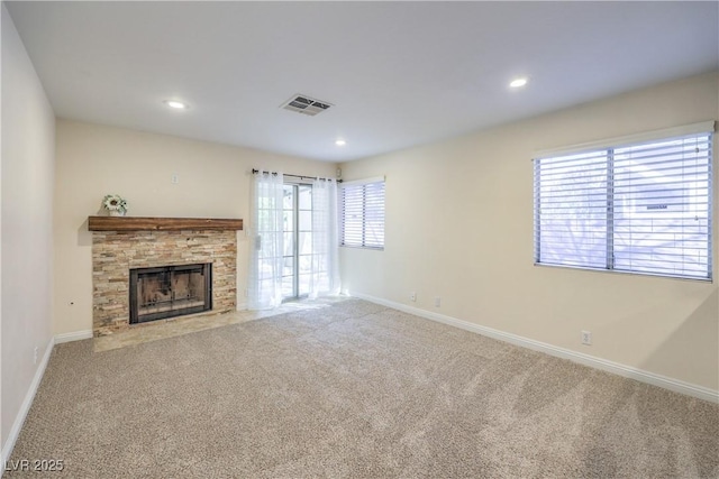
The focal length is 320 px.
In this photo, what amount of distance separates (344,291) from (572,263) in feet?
12.5

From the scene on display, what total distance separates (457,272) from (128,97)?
4.00m

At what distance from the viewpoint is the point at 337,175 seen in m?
6.04

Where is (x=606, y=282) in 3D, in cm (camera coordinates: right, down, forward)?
(226, 39, 296)

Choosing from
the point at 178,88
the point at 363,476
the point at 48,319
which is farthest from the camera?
the point at 48,319

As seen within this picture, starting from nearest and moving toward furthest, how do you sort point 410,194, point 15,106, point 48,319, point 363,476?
1. point 363,476
2. point 15,106
3. point 48,319
4. point 410,194

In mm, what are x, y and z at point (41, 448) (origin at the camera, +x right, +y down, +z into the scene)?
(-1846, 1211, 1875)

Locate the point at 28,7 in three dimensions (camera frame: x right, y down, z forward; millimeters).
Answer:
(-1828, -1285, 1788)

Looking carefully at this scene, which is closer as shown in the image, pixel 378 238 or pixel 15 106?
pixel 15 106

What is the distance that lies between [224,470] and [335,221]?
453 centimetres

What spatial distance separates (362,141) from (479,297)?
2.57 m

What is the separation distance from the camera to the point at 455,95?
9.53 feet

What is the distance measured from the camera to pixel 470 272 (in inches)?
159

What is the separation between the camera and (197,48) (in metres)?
2.17

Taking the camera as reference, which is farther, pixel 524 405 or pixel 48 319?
pixel 48 319

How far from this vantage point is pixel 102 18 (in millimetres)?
1879

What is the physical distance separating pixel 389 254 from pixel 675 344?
335 cm

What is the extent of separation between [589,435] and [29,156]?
170 inches

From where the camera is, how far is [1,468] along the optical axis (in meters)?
1.69

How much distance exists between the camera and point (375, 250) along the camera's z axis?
5.41 meters

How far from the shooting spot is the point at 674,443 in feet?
6.50

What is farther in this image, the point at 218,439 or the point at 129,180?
the point at 129,180

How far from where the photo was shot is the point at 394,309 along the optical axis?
5.02m
